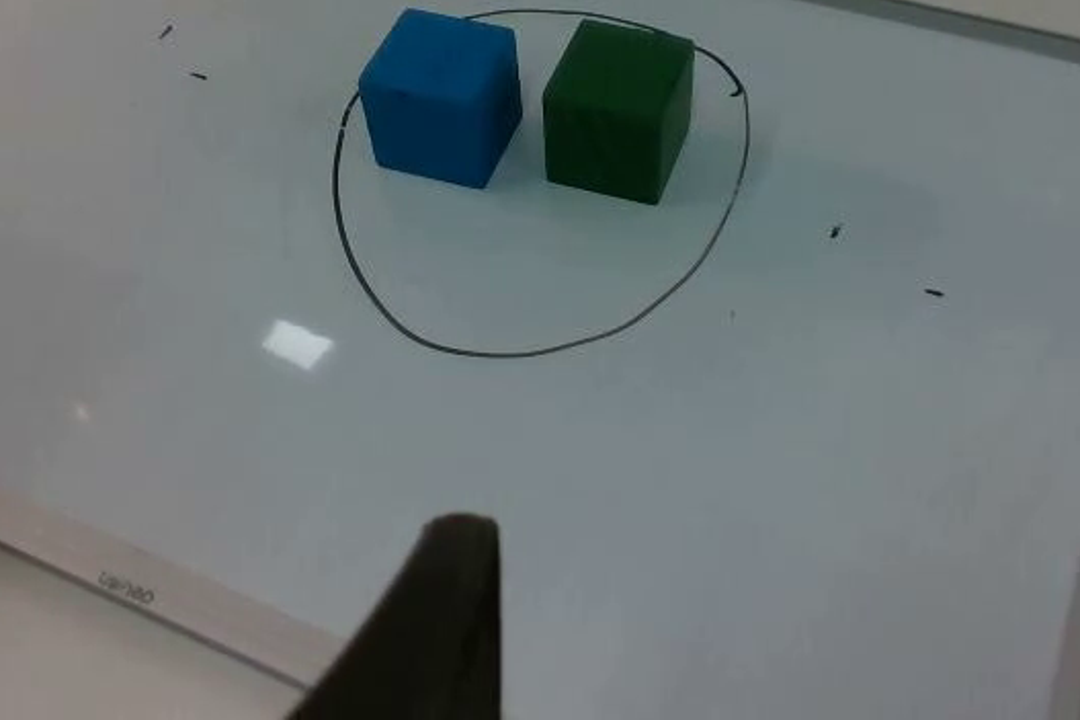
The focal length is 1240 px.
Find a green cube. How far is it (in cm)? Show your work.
Position in the image: (617, 103)
Endpoints: (598, 192), (634, 30)
Apparent span = √((634 − 598)² + (192 − 30)²) = 166 px
True span ≈ 6.7 cm
Distance = focal length × true span / apparent span = 1240 × 6.7 / 166 = 50.0 cm
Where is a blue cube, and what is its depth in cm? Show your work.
Position in the image: (439, 85)
Endpoints: (422, 176), (457, 20)
Apparent span = √((457 − 422)² + (176 − 20)²) = 160 px
True span ≈ 6.6 cm
Distance = focal length × true span / apparent span = 1240 × 6.6 / 160 = 51.1 cm
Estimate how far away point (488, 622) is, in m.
0.10
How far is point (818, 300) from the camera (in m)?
0.48
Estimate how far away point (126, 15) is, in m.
0.61
